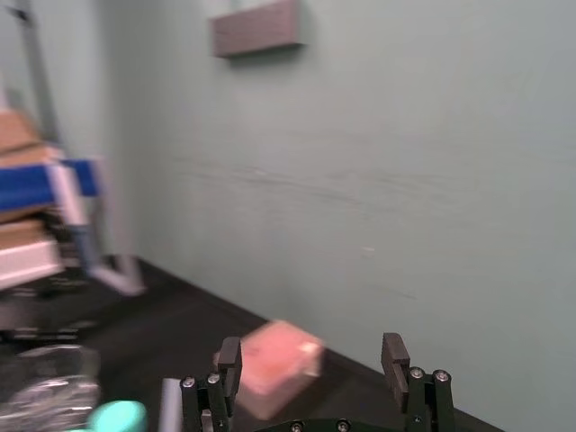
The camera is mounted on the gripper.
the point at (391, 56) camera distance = 0.65 m
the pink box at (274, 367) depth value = 0.44 m
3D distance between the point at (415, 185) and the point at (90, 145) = 1.42 m
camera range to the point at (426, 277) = 0.72 m
